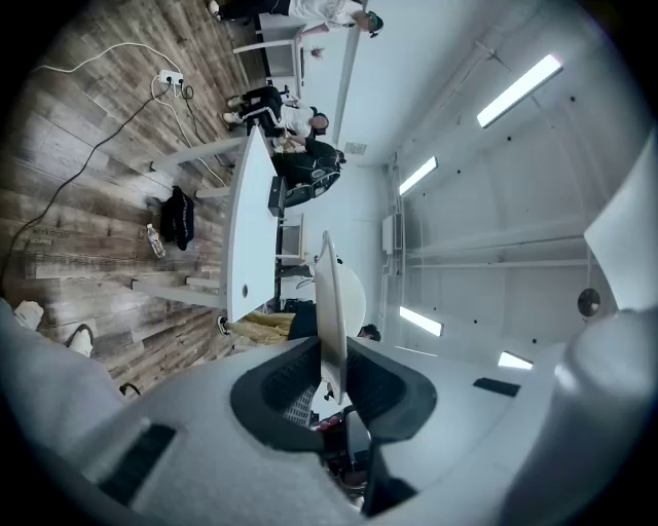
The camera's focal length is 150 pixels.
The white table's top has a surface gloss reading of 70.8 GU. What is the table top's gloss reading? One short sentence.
The table top's gloss reading is 70.8 GU.
the depth at the spot at 361,224?
405 centimeters
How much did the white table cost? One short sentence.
I can't tell the table's price from the photo.
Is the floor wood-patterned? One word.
Yes
Estimate the distance between the camera and the spot at 440,296.
268 centimeters
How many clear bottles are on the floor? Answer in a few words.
One bottle
what is distance of the spot at 350,159 to the camera
389 centimeters
Find which of the table at pixel 247,226 and the spot at 404,127 lies farther from the camera.
The spot at 404,127
